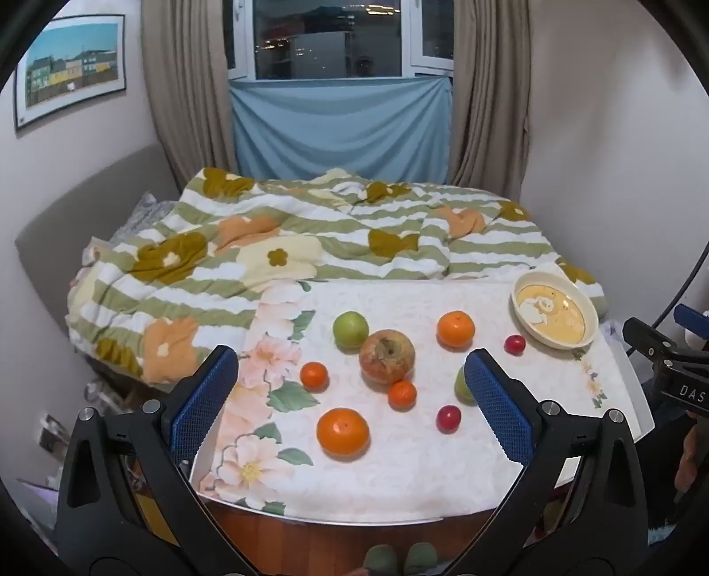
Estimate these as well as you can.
How much distance separates the camera from the point at (292,343)?
40.4 cm
Need depth of the point at (541,212) from the camera.
116.2 cm
So which is further, the point at (261,400) or the point at (434,114)?
the point at (434,114)
Could you estimate how far the point at (286,377) is from the camera?
35.5 cm
